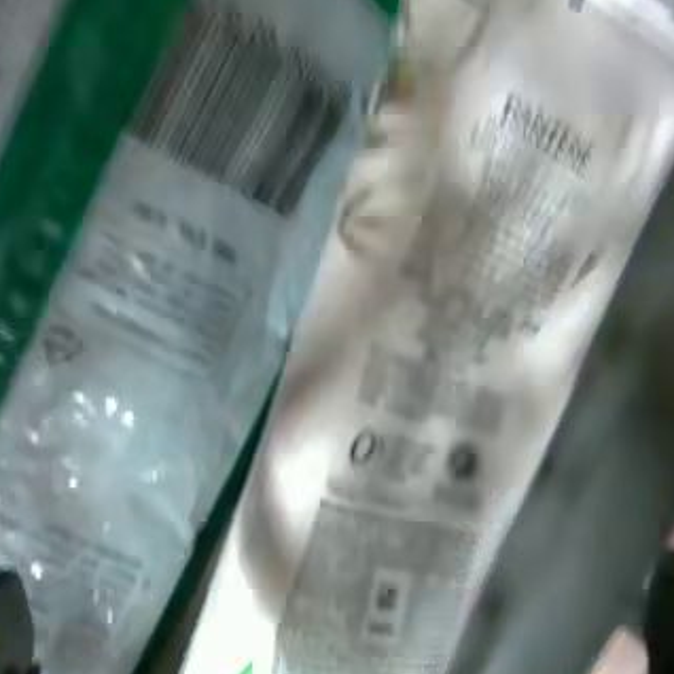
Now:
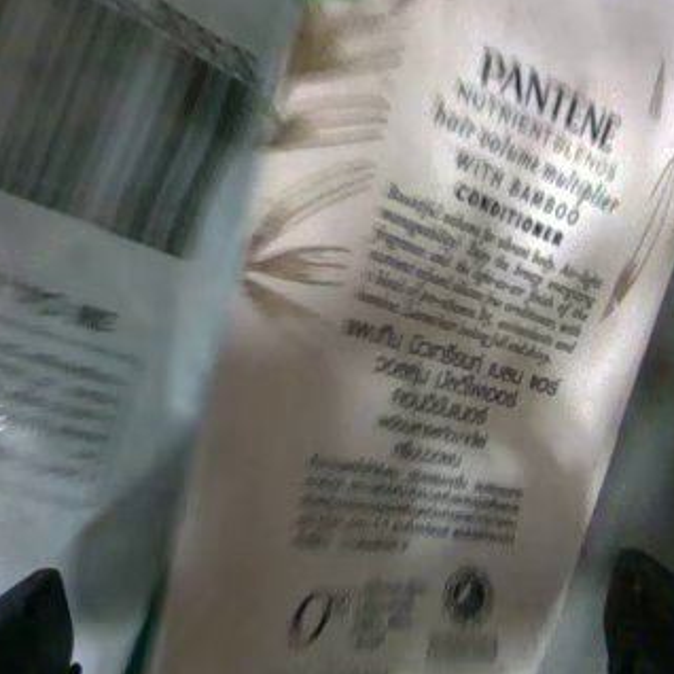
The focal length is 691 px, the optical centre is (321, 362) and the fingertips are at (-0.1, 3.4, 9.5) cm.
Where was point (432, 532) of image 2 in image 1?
[443, 414]
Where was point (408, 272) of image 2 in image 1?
[445, 237]
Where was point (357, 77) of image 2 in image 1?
[422, 108]
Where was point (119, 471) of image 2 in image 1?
[227, 363]
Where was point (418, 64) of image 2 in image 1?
[464, 103]
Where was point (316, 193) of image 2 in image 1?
[392, 179]
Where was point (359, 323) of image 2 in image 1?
[410, 266]
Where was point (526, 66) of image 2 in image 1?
[535, 107]
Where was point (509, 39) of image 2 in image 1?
[526, 89]
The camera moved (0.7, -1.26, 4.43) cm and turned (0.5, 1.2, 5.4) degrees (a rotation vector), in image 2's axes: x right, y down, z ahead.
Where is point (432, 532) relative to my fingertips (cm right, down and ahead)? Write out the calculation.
Same point in image 1: (443, 414)
Lens distortion: small
Without the rotation = (443, 414) rotated by (-0.5, -1.2, -5.4) degrees = (433, 409)
Disparity in y = 409 - 532 = -123 px
Pixels from centre = 409 - 362 = 47 px
Depth = (focal length · move down - pixels from centre · move ahead) / disparity = (691 · (-1.26) - 47 · 4.43) / (-123) = (-870.66 - 208.21) / (-123) = -1078.87 / (-123) = 8.8 cm
Right of the camera = (x - centre x) · depth / focal length = (432 - 321) · 8.8 / 691 = 1.4 cm
Down from the camera = (y - centre y) · depth / focal length = (532 - 362) · 8.8 / 691 = 2.2 cm
Offset = (right, down, depth) - fingertips = (1.4, 2.2, 8.8) - (-0.1, 3.4, 9.5) = (1.5, -1.2, -0.7) cm
Would closing now pinch that exact spot? maybe
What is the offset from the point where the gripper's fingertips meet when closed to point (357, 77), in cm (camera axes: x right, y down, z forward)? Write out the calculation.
Same point in image 1: (422, 108)
Lens distortion: small
Without the rotation = (422, 108) rotated by (-0.5, -1.2, -5.4) degrees = (383, 108)
Disparity in y = 108 - 77 = 31 px
Pixels from centre = 108 - 362 = -254 px
Depth = (focal length · move down - pixels from centre · move ahead) / disparity = (691 · (-1.26) - (-254) · 4.43) / 31 = (-870.66 - (-1125.22)) / 31 = 254.56 / 31 = 8.2 cm
Right of the camera = (x - centre x) · depth / focal length = (357 - 321) · 8.2 / 691 = 0.4 cm
Down from the camera = (y - centre y) · depth / focal length = (77 - 362) · 8.2 / 691 = -3.4 cm
Offset = (right, down, depth) - fingertips = (0.4, -3.4, 8.2) - (-0.1, 3.4, 9.5) = (0.5, -6.8, -1.3) cm
Would closing now pinch that exact spot? no
